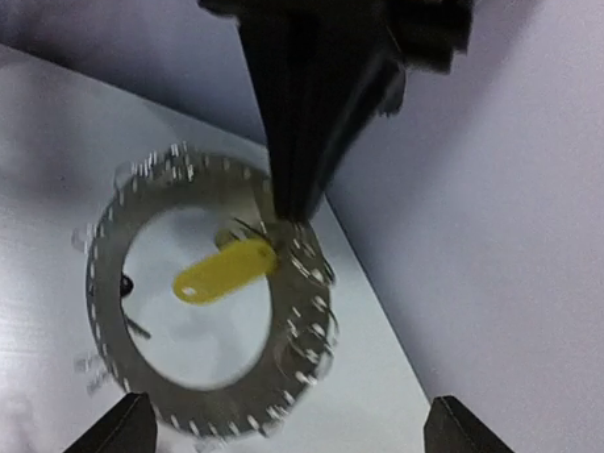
How far must the arm move sideways so the gripper is aligned with the yellow tag? Left: 0.018 m
distance from camera to the yellow tag? 0.169 m
